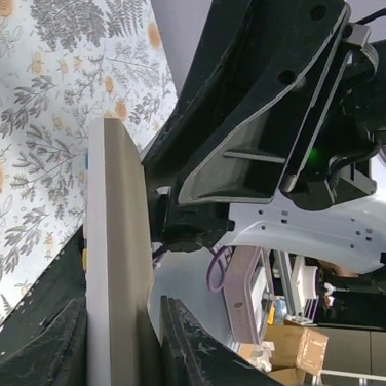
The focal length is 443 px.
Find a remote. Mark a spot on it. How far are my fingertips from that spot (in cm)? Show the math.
Where the fingertips would meet: pixel (132, 307), depth: about 14.9 cm
Remote: pixel (117, 205), depth: about 14.8 cm
Forward = object depth - fingertip depth = 14.8 - 14.9 = -0.1 cm
Right of the fingertips: about -0.5 cm
Down from the fingertips: about -3.4 cm
Total distance = sqrt(forward^2 + right^2 + down^2) = sqrt((-0.1)^2 + (-0.5)^2 + (-3.4)^2) = 3.4 cm
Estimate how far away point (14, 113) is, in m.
0.435
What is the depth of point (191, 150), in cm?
21.3
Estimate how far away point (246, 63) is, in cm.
22.8
